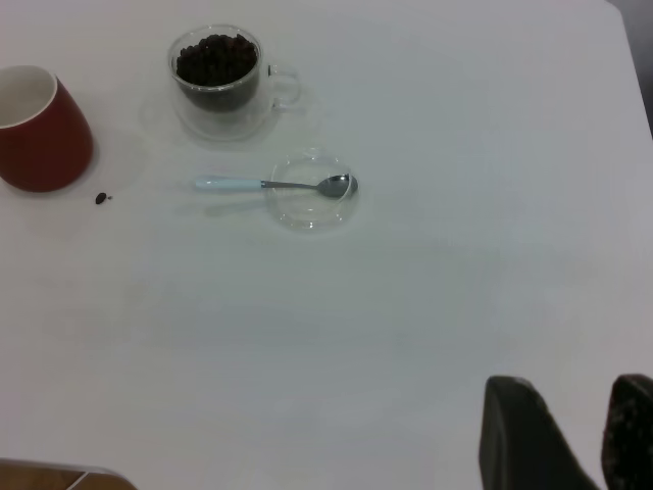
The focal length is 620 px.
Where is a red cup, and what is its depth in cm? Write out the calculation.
Pixel: (46, 140)
Edge pixels: (46, 70), (46, 191)
Span in pixels = 191 - 70 = 121 px
Physical span ~ 10.8 cm
Depth = focal length * physical span / span in pixels = 620 * 10.8 / 121 = 55.3 cm
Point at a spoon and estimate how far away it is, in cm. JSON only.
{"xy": [332, 188], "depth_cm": 58.3}
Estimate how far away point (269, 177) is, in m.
0.589
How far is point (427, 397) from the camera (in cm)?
47.9
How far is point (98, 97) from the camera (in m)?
0.643
